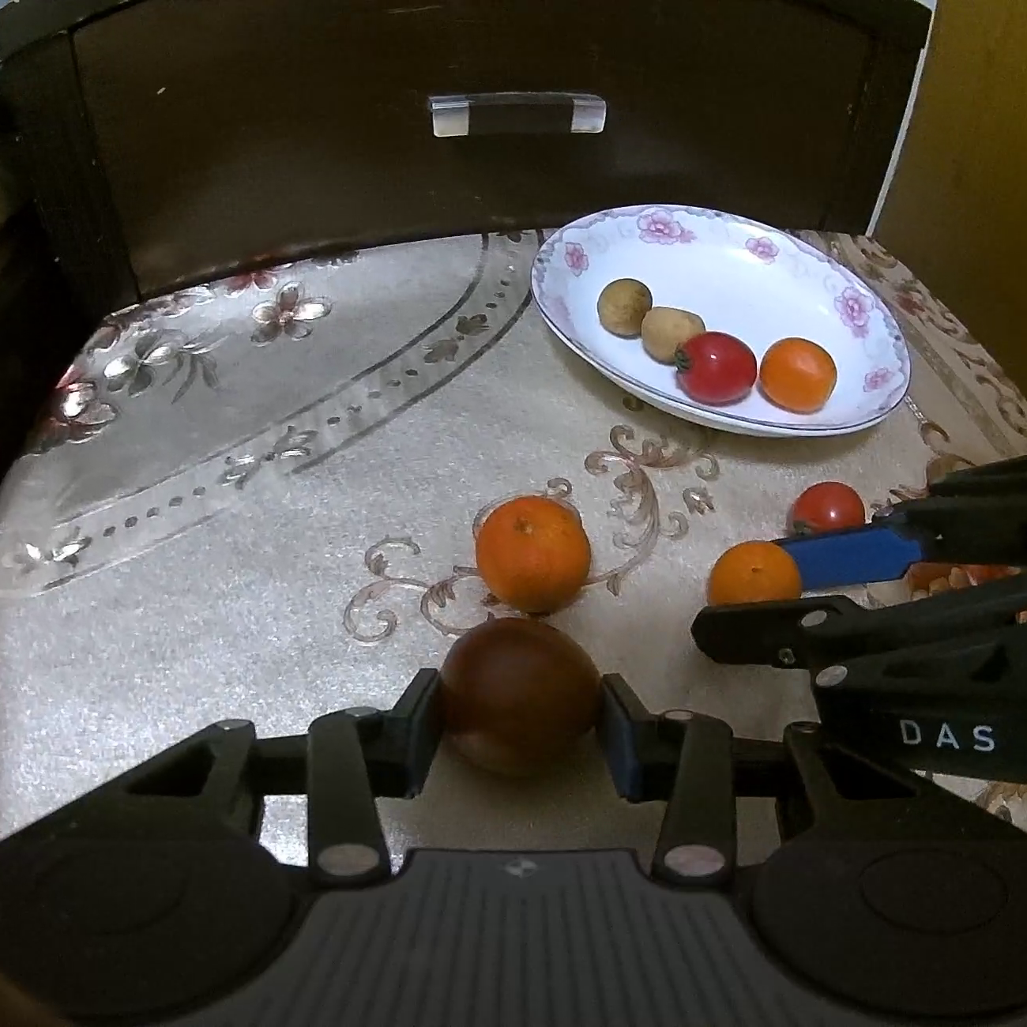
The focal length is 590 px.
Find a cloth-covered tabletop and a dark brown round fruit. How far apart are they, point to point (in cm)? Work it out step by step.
Cloth-covered tabletop: pixel (200, 490), depth: about 20.3 cm
Dark brown round fruit: pixel (520, 692), depth: about 12.5 cm
Offset in the image plane: about 13.5 cm
Depth offset = 20.3 - 12.5 = 7.8 cm
Distance = sqrt(offset in the image plane^2 + depth offset^2) = sqrt(13.5^2 + 7.8^2) = 15.6 cm
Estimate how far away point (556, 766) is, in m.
0.157
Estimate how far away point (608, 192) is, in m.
0.295
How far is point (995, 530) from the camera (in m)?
0.123
